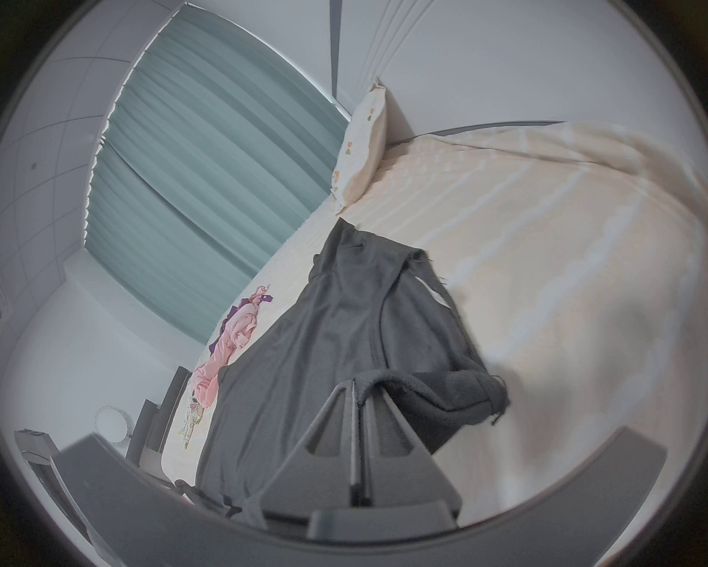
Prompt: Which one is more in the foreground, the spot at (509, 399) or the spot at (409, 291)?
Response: spot at (509, 399)

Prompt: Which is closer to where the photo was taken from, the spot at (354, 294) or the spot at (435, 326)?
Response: spot at (435, 326)

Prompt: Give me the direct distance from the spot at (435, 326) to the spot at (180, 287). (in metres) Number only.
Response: 2.573

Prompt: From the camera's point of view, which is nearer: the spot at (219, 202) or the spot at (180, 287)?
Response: spot at (219, 202)

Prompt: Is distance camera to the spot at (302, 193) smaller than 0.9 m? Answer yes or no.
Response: No

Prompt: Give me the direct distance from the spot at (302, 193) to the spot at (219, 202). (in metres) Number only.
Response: 0.749

